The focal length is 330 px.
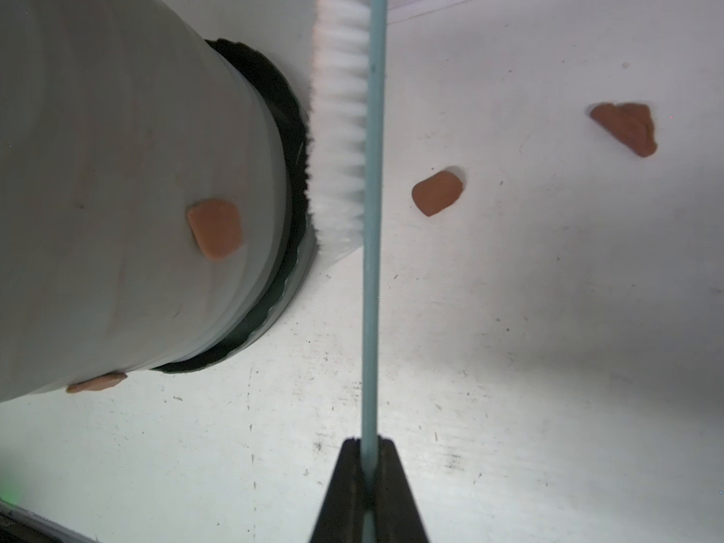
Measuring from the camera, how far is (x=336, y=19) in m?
0.080

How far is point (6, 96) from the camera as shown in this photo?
85 millimetres

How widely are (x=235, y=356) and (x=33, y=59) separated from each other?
0.178 m

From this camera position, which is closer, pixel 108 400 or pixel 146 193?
pixel 146 193

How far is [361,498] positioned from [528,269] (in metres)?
0.140

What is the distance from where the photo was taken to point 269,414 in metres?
0.218

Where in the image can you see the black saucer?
[282, 106]

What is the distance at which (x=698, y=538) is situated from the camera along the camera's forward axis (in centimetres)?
14.3

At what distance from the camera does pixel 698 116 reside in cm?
15.2

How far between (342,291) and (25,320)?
14.0cm

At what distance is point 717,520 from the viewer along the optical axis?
141mm

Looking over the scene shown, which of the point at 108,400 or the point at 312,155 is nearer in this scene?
the point at 312,155

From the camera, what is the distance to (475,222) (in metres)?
0.182

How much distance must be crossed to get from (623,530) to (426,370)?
106 millimetres

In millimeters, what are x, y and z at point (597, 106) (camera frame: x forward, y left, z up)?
(164, -116, 76)

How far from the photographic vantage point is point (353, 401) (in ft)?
0.654

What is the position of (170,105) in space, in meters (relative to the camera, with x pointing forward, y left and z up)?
(0.130, 0.076, 0.061)

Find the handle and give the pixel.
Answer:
(373, 269)

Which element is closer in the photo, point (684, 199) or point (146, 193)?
point (146, 193)
